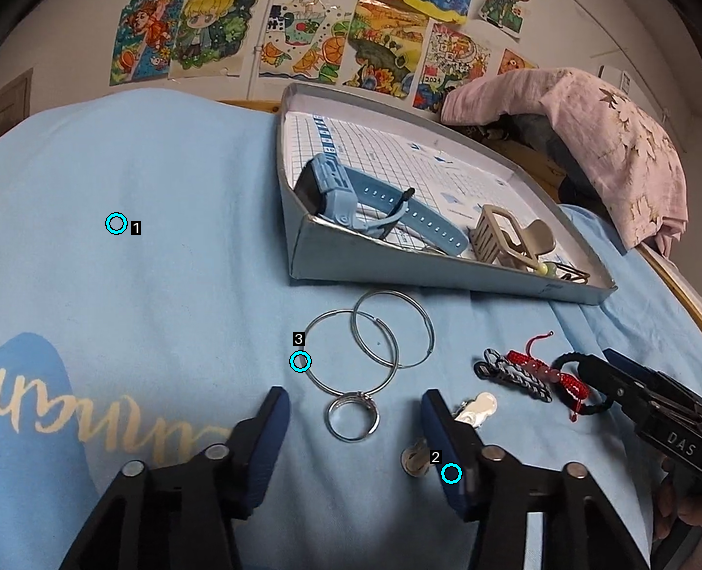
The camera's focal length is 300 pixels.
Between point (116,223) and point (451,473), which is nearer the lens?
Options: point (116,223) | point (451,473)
point (451,473)
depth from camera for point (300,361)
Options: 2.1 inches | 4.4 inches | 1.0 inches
4.4 inches
